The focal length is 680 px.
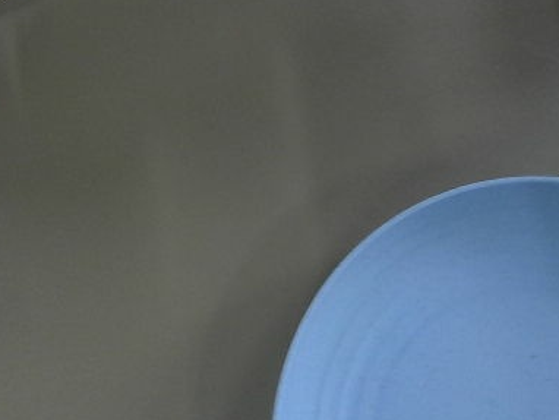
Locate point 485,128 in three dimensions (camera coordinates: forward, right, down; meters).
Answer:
(0.320, 0.095, -0.038)

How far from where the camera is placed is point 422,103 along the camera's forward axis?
0.318 metres

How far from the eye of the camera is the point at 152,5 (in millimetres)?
312

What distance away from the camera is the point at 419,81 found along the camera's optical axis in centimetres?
31.9

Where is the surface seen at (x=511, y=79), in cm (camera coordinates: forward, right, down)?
(32.4, 10.8, -6.1)

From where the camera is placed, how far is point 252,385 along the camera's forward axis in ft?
0.961

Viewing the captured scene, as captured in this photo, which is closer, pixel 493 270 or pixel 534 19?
pixel 493 270

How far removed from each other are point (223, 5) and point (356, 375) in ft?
0.582

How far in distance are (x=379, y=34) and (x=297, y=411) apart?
17.4cm

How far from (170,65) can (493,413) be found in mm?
209

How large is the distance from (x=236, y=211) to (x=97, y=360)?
0.087 metres

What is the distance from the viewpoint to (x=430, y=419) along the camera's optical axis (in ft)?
0.968

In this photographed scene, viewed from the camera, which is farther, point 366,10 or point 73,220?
point 366,10

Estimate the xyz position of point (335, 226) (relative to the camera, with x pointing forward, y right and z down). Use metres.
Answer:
(0.306, 0.025, 0.007)

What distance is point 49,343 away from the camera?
0.286 m

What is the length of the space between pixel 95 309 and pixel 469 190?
0.543 feet

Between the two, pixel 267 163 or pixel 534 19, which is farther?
pixel 534 19

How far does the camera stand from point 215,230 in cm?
30.0

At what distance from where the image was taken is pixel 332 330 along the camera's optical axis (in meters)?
0.284

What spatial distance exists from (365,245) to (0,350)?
0.159m

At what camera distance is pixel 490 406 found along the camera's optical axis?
0.979ft
